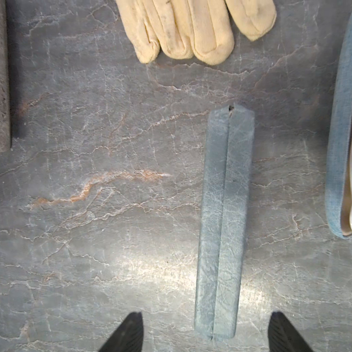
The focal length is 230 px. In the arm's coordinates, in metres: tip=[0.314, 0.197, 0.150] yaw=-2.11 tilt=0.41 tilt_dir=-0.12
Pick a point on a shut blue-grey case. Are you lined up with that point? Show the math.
Shut blue-grey case: pixel (222, 217)
Going straight down, the gripper lands at: (221, 263)
Offset right in the image ≈ 0.001 m
Offset up in the image ≈ 0.032 m
Image right, in the arm's axes = (cos(yaw), sin(yaw)) = (cos(-2.11), sin(-2.11)) = (-0.513, -0.858)
Image up, in the arm's axes = (-sin(yaw), cos(yaw)) = (0.858, -0.513)
Move = offset right · image right + offset up · image up = 0.001 · (-0.513, -0.858) + 0.032 · (0.858, -0.513) = (0.027, -0.017) m
New position = tip + move = (0.314, 0.197) + (0.027, -0.017) = (0.341, 0.180) m
Distance to move = √(0.027² + (-0.017)²) = 0.032 m
Lined up (within 0.02 m)? 0.032 ≥ 0.02, so no
